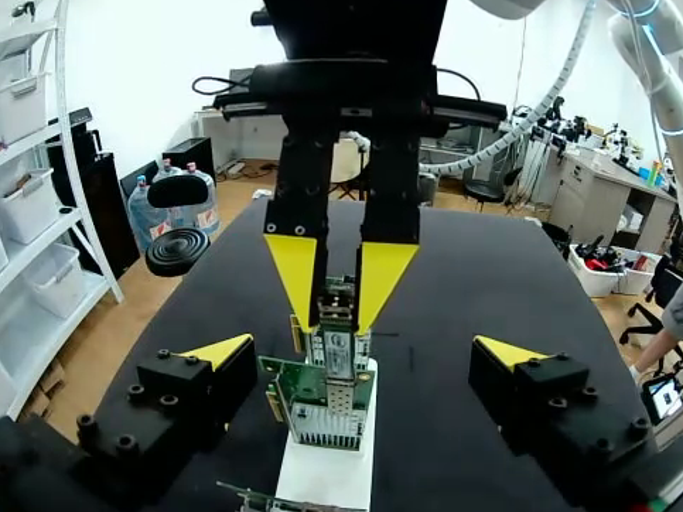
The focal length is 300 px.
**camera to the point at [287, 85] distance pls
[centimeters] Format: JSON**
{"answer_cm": 11.4}

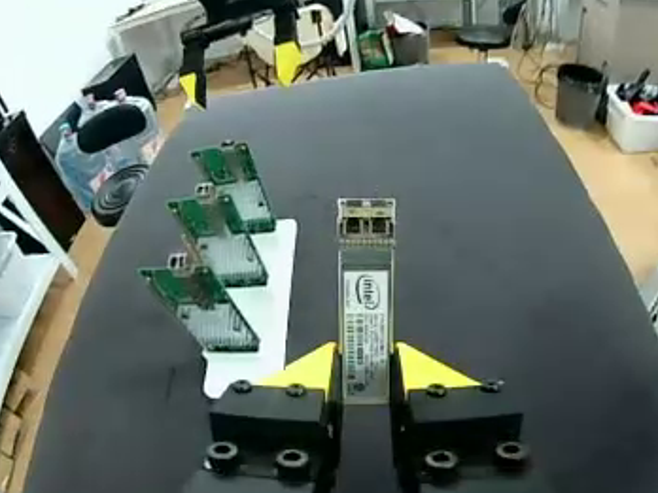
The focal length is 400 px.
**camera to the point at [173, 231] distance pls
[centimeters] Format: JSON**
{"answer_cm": 53.9}

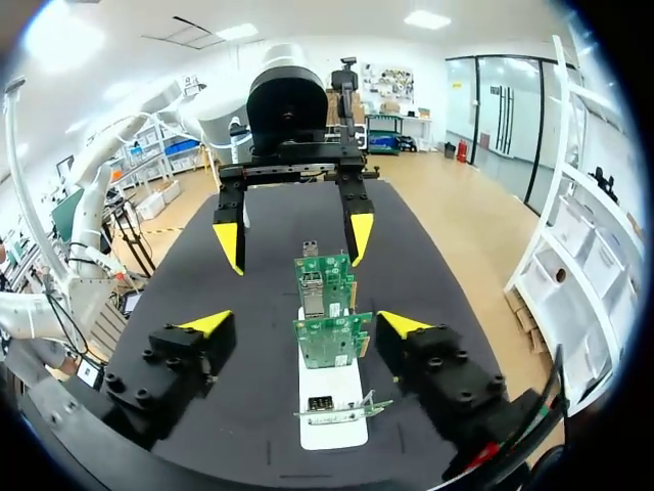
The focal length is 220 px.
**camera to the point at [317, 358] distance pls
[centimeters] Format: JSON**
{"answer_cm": 21.8}

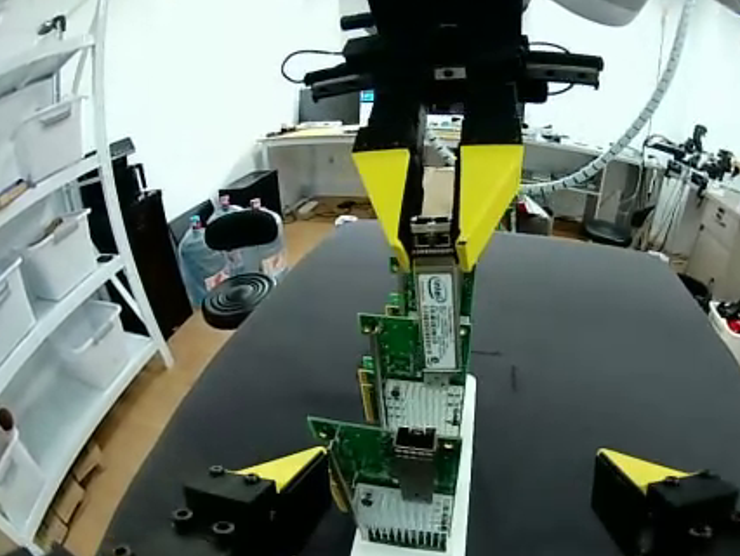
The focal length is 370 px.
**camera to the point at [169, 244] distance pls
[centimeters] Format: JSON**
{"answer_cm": 169.9}

